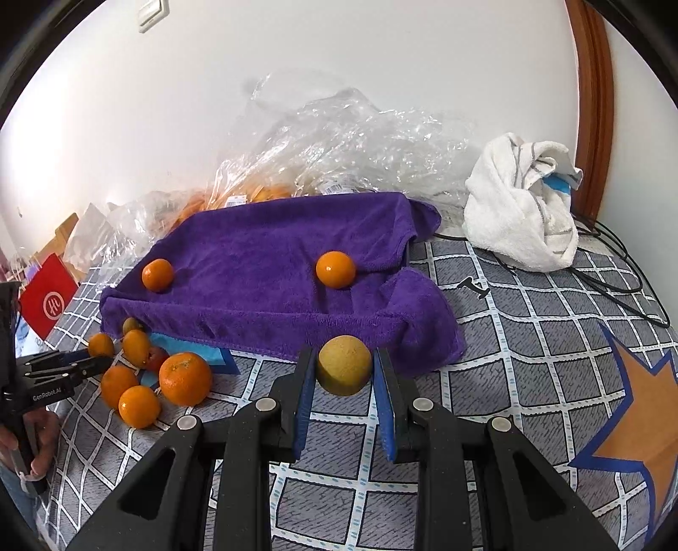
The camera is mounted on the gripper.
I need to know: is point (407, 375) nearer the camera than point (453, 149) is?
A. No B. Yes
B

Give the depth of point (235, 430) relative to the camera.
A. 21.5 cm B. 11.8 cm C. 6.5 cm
C

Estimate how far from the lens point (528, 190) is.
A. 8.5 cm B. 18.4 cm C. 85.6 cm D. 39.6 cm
B

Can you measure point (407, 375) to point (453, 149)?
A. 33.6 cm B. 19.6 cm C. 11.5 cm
A

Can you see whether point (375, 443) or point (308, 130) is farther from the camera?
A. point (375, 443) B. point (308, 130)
B

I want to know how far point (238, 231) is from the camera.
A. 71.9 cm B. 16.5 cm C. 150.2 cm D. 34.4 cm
D

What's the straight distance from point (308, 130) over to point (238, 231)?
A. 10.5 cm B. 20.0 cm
B

